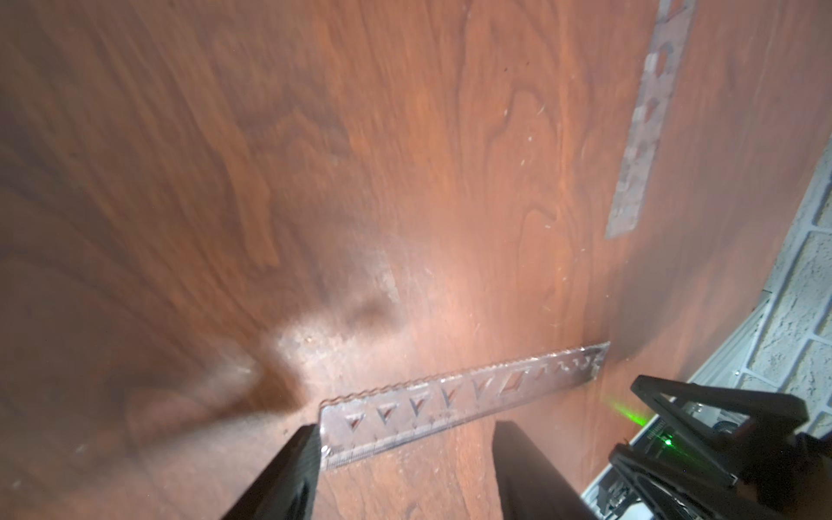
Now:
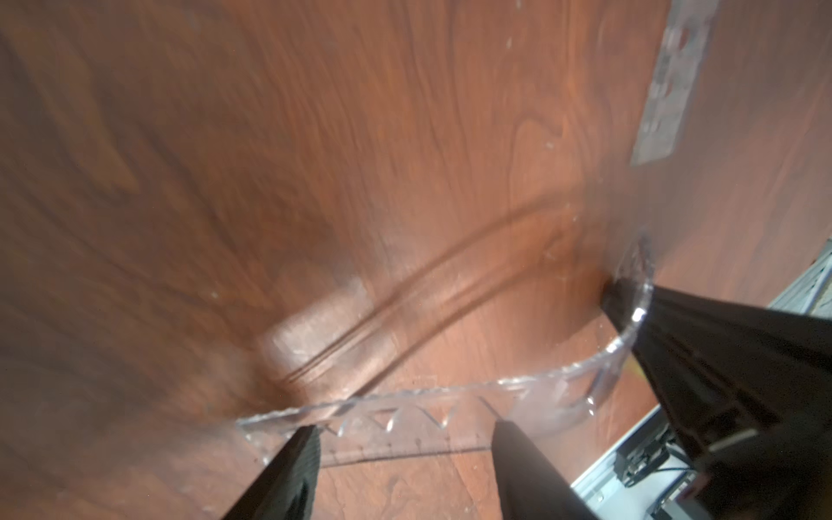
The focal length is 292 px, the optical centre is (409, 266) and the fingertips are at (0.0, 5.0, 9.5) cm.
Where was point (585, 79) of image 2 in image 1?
[572, 181]
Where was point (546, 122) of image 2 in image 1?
[545, 211]
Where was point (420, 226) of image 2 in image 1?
[455, 287]
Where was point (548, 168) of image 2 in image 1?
[546, 242]
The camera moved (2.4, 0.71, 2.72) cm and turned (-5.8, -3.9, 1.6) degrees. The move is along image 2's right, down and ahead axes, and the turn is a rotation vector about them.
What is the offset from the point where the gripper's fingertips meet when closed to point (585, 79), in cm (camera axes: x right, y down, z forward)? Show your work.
Same point in image 1: (572, 181)
Lens distortion: small
With the camera's turn undone = (572, 181) rotated by (5.8, 3.9, -1.6) degrees = (603, 138)
Parallax in y = 138 − 79 = 59 px
Pixels from centre = 138 − 266 = -128 px
Depth = (focal length × move down − pixels from centre × move ahead) ÷ parallax = (292 × 0.71 − (-128) × 2.72) ÷ 59 = (207.32 − (-348.16)) ÷ 59 = 555.48 ÷ 59 = 9.4 cm
Right of the camera ≈ 5.7 cm
Down from the camera ≈ -5.7 cm
Offset = (right, down, depth) − fingertips = (5.7, -5.7, 9.4) − (0.0, 5.0, 9.5) = (5.7, -10.7, -0.1) cm
Would the fingertips close on that exact spot? no
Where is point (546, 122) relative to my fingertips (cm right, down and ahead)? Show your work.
Same point in image 1: (545, 211)
Lens distortion: small, but non-square pixels can throw off triangulation
Depth by eye ≈ 9.9 cm
Right of the camera ≈ 4.7 cm
Down from the camera ≈ -4.6 cm
Offset = (right, down, depth) − fingertips = (4.7, -4.6, 9.9) − (0.0, 5.0, 9.5) = (4.7, -9.6, 0.4) cm
Would the fingertips close on that exact spot? no
